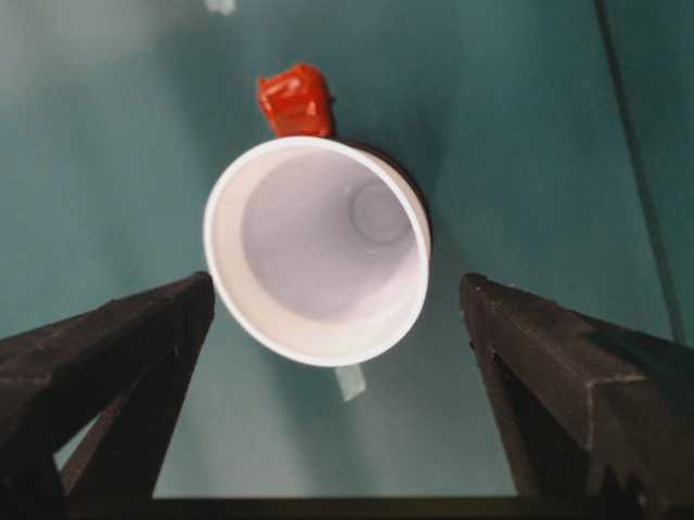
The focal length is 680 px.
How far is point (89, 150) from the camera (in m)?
0.31
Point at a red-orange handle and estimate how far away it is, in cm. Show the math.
Location: (295, 100)
Endpoints: (260, 104), (331, 98)
Apparent size = √((331 − 260)² + (104 − 98)²) = 71 px
True size ≈ 2.6 cm
Distance from the camera = focal length × true size / apparent size = 680 × 2.6 / 71 = 24.9 cm
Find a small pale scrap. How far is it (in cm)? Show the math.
Location: (350, 382)
Endpoints: (338, 386), (364, 378)
Apparent size = √((364 − 338)² + (386 − 378)²) = 27 px
True size ≈ 1.3 cm
Distance from the camera = focal length × true size / apparent size = 680 × 1.3 / 27 = 32.7 cm
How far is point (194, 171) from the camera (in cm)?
31.4
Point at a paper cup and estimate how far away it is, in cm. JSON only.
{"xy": [317, 246], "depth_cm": 28.5}
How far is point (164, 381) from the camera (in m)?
0.11
